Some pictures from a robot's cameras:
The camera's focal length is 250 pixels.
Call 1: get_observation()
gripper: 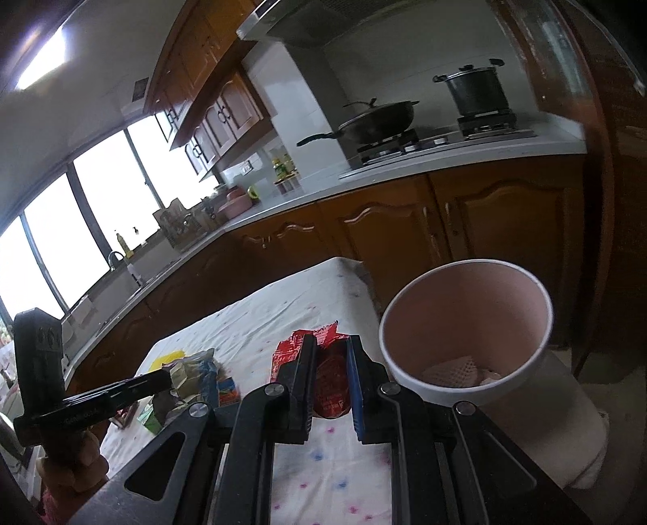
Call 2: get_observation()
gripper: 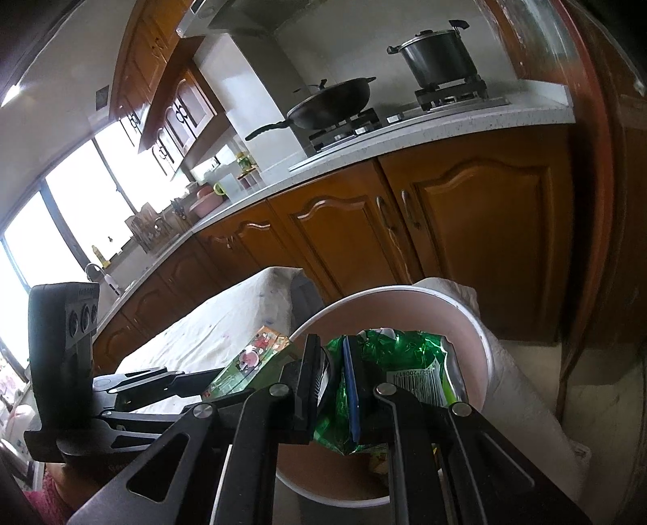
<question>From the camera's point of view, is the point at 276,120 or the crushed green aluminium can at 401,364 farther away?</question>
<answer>The point at 276,120.</answer>
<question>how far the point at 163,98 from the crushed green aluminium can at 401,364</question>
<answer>1781 mm.</answer>
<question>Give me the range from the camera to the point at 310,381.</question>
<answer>83 mm.</answer>
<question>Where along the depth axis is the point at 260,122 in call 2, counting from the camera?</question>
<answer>954 mm.</answer>
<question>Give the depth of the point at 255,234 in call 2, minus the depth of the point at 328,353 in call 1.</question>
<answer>930 mm.</answer>
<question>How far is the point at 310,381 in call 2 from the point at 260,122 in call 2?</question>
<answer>1189 mm.</answer>
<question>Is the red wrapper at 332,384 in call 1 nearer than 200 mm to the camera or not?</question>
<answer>Yep.</answer>
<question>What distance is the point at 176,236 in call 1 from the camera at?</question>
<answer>1614 mm.</answer>
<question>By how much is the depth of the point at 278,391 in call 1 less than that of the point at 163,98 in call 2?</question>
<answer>897 mm.</answer>
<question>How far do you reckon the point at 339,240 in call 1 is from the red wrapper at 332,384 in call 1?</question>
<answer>893 mm.</answer>
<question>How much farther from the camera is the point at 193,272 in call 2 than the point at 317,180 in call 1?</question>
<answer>245 mm.</answer>
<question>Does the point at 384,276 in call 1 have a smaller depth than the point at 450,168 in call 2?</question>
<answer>Nope.</answer>
